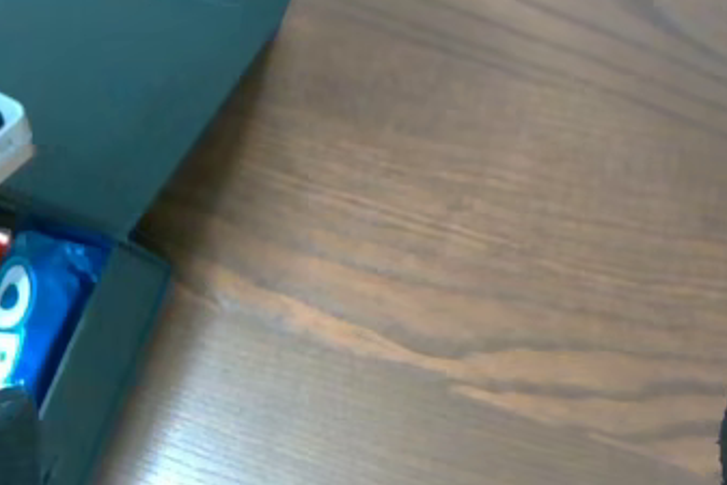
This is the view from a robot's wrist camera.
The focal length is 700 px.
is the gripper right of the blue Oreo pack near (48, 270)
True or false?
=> True.
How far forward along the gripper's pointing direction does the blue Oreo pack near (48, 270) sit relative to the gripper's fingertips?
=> 8.3 inches.
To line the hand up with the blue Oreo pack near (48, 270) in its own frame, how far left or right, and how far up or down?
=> Left: 6.1 inches, down: 4.1 inches.
